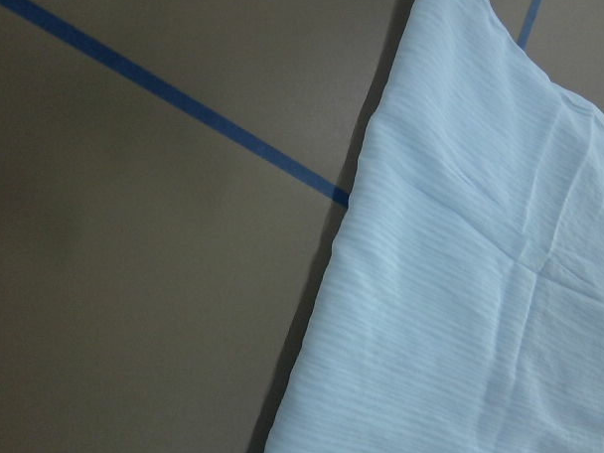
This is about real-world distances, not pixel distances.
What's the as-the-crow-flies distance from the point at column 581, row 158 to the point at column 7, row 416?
Approx. 17.9 in.
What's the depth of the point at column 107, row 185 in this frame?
Approx. 9.8 in.
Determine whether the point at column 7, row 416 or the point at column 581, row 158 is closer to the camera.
The point at column 7, row 416.
